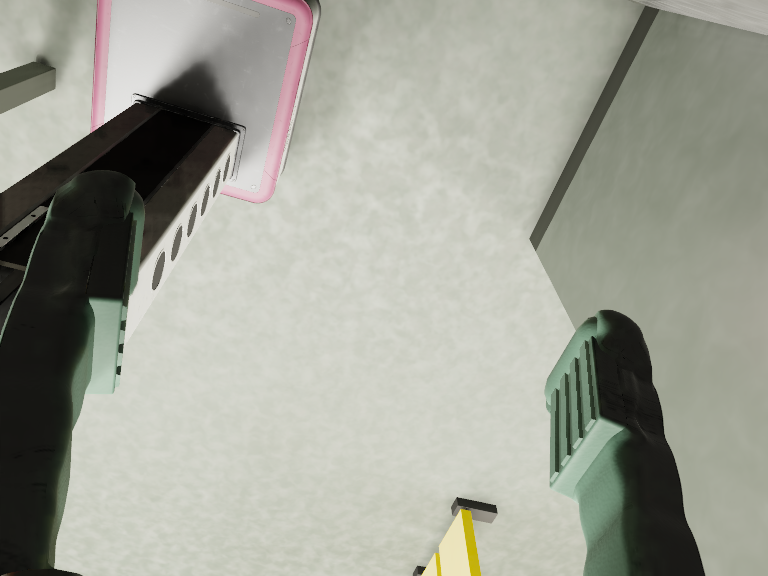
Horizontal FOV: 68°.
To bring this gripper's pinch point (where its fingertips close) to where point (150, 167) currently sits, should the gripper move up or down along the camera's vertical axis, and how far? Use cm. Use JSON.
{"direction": "up", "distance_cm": 19.0}

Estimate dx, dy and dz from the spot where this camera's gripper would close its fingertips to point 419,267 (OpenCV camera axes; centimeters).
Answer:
(10.4, -5.9, 146.9)

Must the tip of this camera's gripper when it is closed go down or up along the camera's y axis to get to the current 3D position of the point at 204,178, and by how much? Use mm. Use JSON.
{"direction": "up", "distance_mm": 179}

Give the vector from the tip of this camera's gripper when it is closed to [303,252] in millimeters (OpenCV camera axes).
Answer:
(-218, -100, 1441)

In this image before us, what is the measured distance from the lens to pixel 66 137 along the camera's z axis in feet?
4.608

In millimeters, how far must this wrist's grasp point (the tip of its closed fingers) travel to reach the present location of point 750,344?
786

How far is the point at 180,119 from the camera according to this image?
3.619 feet

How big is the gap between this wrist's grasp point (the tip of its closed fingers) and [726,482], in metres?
0.781

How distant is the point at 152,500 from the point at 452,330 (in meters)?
1.307

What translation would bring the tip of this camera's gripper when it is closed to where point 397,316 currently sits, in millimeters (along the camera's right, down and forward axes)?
(44, 83, 1555)

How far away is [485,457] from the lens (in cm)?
200.6

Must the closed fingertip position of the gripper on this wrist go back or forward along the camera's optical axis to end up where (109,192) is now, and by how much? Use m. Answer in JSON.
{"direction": "back", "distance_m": 0.026}

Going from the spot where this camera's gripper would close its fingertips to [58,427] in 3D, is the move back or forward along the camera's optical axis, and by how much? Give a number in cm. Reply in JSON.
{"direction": "back", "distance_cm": 6.5}

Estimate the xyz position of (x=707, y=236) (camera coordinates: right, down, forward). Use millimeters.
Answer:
(499, -79, 881)

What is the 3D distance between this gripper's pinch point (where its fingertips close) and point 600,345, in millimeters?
54

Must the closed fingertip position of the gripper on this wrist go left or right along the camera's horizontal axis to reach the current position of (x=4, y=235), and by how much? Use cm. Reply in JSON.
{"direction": "left", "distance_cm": 41.7}

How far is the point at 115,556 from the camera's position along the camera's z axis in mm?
2280

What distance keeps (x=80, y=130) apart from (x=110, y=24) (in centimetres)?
42.8

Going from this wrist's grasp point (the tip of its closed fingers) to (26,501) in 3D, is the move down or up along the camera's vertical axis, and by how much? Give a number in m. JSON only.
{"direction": "down", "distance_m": 0.021}

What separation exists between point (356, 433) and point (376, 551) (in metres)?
0.657
